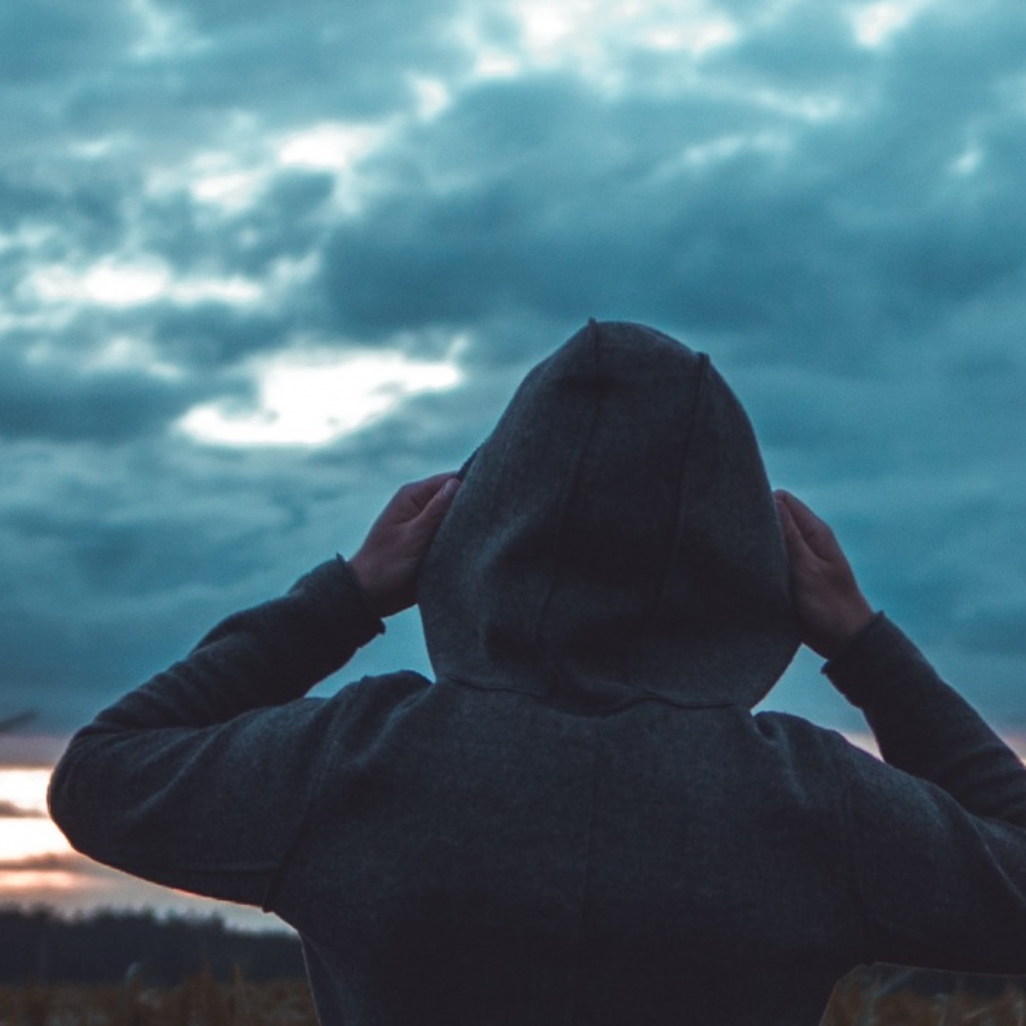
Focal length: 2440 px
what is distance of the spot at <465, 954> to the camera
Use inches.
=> 74.4 inches
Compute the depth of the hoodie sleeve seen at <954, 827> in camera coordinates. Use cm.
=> 196.1 centimetres
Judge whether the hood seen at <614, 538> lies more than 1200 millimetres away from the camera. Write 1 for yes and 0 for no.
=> 1
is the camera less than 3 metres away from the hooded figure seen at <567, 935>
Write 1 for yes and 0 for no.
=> 1
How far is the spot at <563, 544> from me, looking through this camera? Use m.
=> 1.955 metres
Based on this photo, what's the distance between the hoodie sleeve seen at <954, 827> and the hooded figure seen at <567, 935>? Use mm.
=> 329 millimetres
